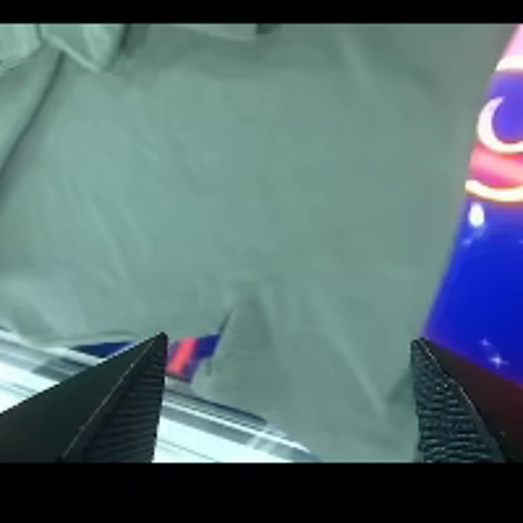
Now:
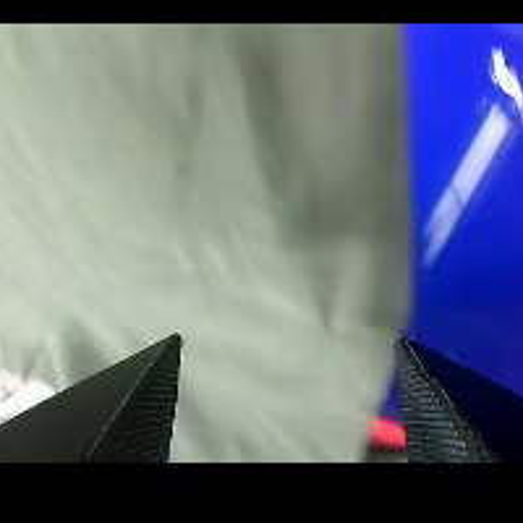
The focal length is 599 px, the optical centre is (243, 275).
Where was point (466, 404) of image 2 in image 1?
on the gripper
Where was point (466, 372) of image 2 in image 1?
on the gripper
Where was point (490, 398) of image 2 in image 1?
on the gripper
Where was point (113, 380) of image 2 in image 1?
on the gripper
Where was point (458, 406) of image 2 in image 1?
on the gripper
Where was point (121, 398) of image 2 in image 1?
on the gripper
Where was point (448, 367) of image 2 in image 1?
on the gripper
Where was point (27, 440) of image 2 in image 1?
on the gripper
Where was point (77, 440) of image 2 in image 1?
on the gripper
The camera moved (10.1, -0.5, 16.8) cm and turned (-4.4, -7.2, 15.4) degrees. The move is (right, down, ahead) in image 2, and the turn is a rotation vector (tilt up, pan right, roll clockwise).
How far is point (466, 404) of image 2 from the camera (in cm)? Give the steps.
In image 1: it moves with the camera, so can't triangulate
Estimated depth: about 13.5 cm
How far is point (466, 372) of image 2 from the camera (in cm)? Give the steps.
In image 1: it moves with the camera, so can't triangulate
Estimated depth: about 14.6 cm
